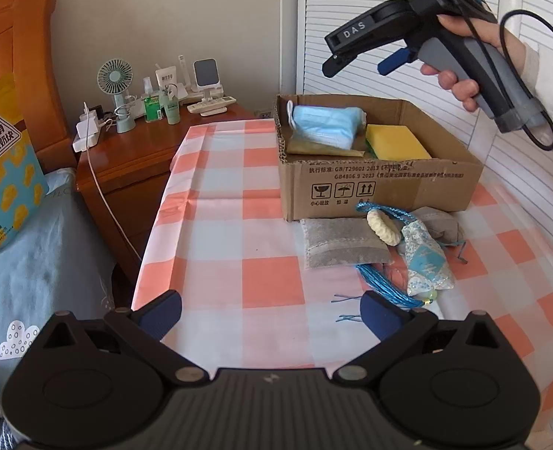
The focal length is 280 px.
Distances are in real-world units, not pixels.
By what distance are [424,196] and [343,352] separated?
196mm

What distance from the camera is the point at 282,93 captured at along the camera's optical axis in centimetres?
103.0

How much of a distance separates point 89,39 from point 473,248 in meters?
1.041

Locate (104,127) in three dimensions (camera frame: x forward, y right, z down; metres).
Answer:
(0.677, -0.515, -0.294)

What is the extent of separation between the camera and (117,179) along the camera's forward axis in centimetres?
51.9

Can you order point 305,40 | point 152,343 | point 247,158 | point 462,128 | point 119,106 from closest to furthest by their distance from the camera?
1. point 152,343
2. point 247,158
3. point 462,128
4. point 119,106
5. point 305,40

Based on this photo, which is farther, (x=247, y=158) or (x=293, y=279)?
(x=247, y=158)

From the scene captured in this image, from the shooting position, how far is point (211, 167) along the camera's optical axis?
0.382 m

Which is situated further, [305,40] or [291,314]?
[305,40]

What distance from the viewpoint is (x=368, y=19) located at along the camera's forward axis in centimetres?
16.5

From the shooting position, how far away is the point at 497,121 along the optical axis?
158 millimetres

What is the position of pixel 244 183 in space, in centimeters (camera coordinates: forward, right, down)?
(35.6, -4.2, -5.4)

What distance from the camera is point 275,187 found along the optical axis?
0.349 m

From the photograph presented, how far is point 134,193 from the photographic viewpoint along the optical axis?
1.859 feet

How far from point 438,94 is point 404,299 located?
543 millimetres

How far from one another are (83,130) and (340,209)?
66.9 centimetres

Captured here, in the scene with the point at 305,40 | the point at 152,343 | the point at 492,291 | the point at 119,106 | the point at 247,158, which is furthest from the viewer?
the point at 305,40

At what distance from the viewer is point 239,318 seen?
0.220 metres

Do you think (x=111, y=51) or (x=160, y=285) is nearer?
(x=160, y=285)

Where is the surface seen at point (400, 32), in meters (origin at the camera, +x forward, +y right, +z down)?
(0.173, 0.106, -0.161)

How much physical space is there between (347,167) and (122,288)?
0.718 meters

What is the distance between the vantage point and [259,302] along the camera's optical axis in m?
0.232

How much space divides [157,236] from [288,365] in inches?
7.81
